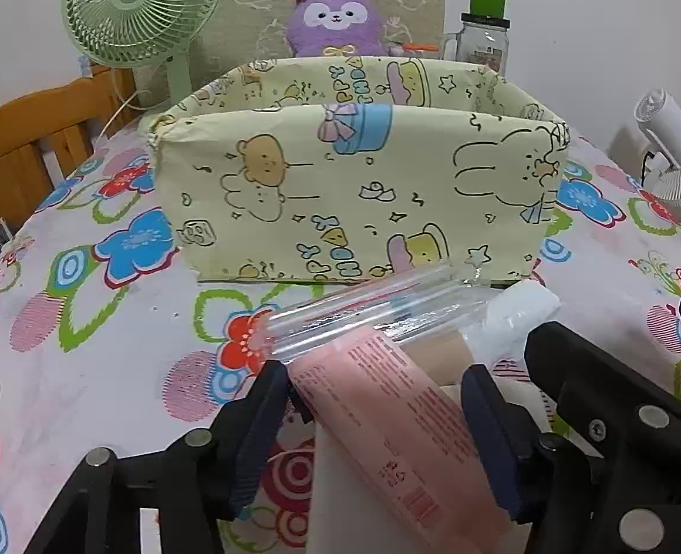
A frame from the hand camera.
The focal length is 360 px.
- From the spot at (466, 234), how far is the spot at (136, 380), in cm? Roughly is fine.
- Around 18 cm.
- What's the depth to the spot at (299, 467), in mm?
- 127 mm, roughly.
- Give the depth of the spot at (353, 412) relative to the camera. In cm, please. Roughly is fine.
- The depth is 10 cm.
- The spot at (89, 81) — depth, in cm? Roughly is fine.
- Roughly 47 cm from the viewpoint.
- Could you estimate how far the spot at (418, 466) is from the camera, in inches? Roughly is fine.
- 4 in from the camera.
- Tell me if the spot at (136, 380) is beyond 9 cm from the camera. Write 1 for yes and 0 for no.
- 1
